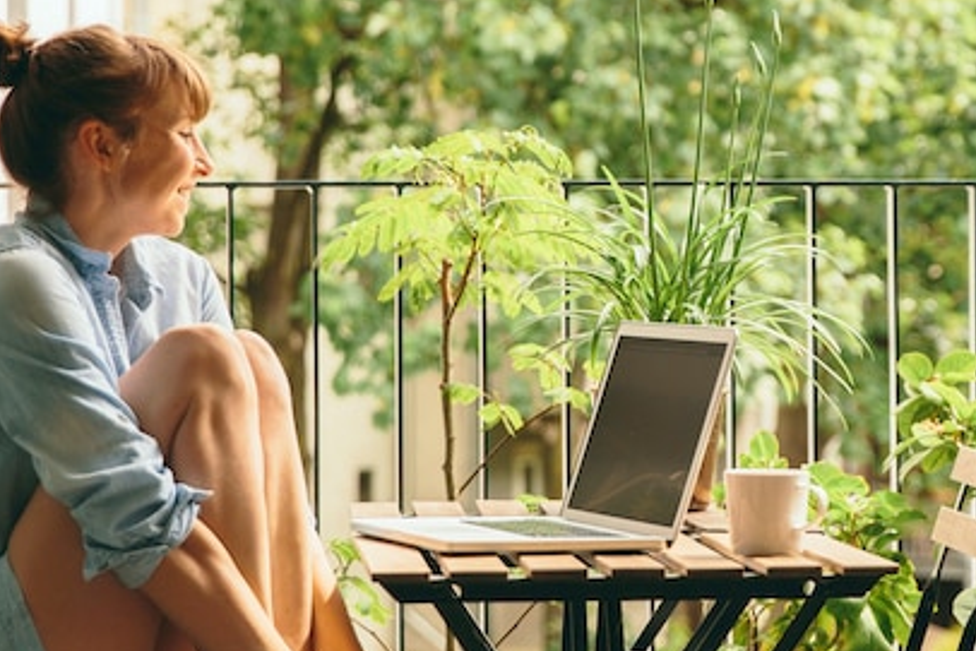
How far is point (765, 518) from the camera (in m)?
2.781
